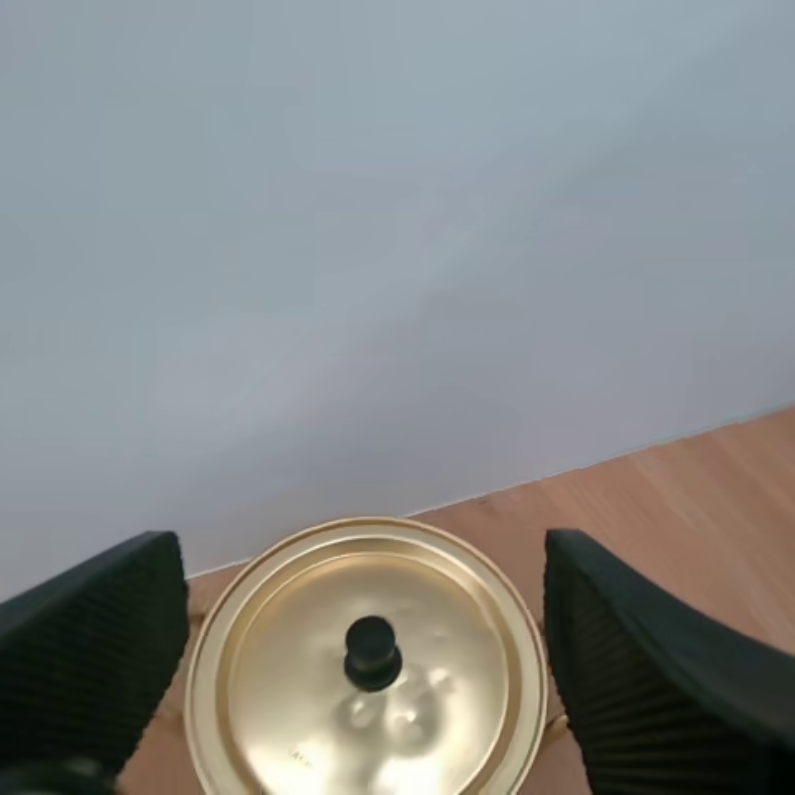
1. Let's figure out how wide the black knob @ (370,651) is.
1.0 inches
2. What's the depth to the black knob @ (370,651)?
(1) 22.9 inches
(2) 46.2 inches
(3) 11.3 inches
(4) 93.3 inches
3
